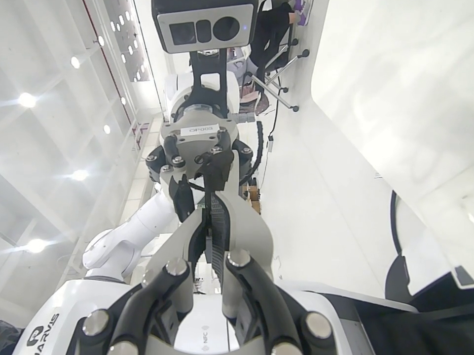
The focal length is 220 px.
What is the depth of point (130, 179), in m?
6.49
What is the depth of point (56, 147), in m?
4.46
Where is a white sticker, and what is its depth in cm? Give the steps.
Location: (197, 130)
Opposite edges: (180, 132), (219, 128)
Size in the image = √((219 − 180)² + (132 − 128)²) = 39 px
Real size ≈ 3.4 cm
Depth = focal length × real size ÷ size in the image = 220 × 3.4 ÷ 39 = 19.2 cm
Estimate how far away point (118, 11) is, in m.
5.32
